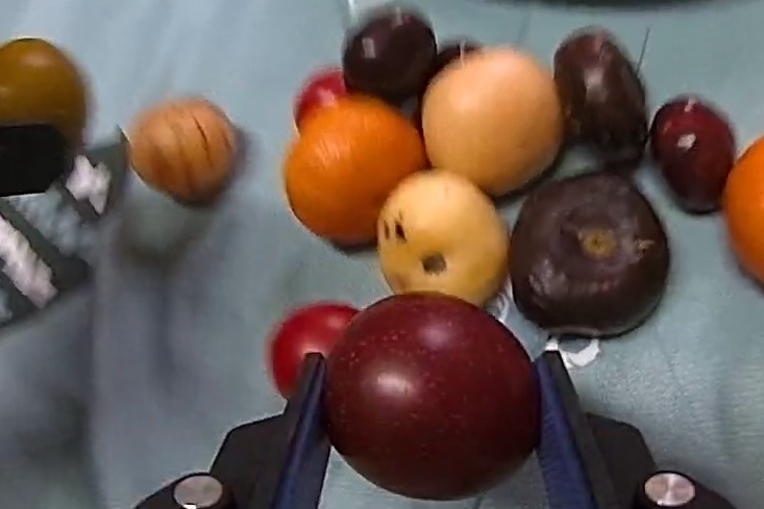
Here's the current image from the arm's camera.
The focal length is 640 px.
Operator: From the camera's spot, on which side of the tan round fruit at pixel (492, 123) should I tell someone to look for the ribbed tan fruit at pixel (183, 148), left or right? Format: JSON
Robot: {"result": "left"}
Operator: To slide the dark purple mangosteen at pixel (588, 255) horizontally in the image until it touches the pale yellow fruit at pixel (443, 231), which way does the dark purple mangosteen at pixel (588, 255) move, left or right? Format: JSON
Robot: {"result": "left"}
Operator: Sharing only one half of the picture, left or right, which half would mostly show the dark purple mangosteen at pixel (588, 255)? Format: JSON
Robot: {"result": "right"}
Operator: Suppose the image is mirrored top-to-bottom; is the small red fruit at pixel (304, 334) then positioned lower in it than the pale yellow fruit at pixel (443, 231)? Format: JSON
Robot: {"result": "no"}
Operator: If the photo were read like a map with north at the top, which of the dark red plum at pixel (432, 395) or the dark purple mangosteen at pixel (588, 255) would be further south? Format: JSON
Robot: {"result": "the dark red plum"}
Operator: If this photo were mirrored by mistake, on which side of the ribbed tan fruit at pixel (183, 148) would the tan round fruit at pixel (492, 123) appear, right or left? Format: JSON
Robot: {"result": "left"}
